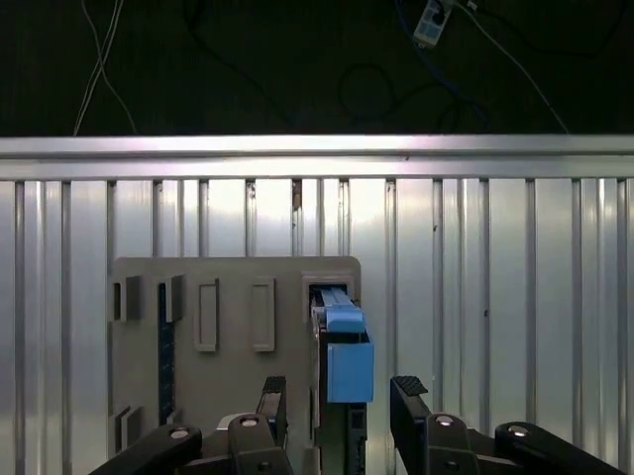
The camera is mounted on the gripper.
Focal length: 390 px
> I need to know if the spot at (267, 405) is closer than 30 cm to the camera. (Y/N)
Y
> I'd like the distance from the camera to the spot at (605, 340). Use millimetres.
328 mm
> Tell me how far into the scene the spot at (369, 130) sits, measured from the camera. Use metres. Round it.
1.14 m
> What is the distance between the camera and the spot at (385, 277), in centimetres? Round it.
33 cm
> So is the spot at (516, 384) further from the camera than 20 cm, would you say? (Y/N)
Y
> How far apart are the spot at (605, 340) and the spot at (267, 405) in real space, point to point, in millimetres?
329 mm
